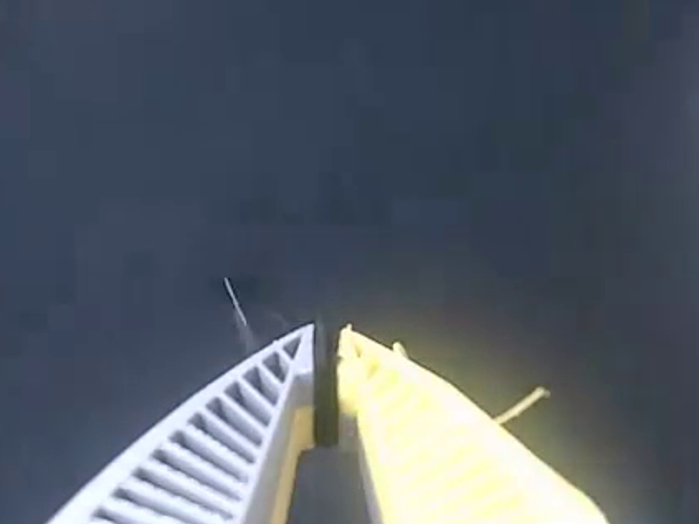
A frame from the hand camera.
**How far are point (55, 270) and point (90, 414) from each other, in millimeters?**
91 millimeters.

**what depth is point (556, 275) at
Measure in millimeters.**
275 millimeters.

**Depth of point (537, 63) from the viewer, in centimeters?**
36.0 centimeters.

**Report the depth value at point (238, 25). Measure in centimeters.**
46.2 centimeters.

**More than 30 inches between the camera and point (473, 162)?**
No.

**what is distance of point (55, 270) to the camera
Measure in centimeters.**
35.4 centimeters.

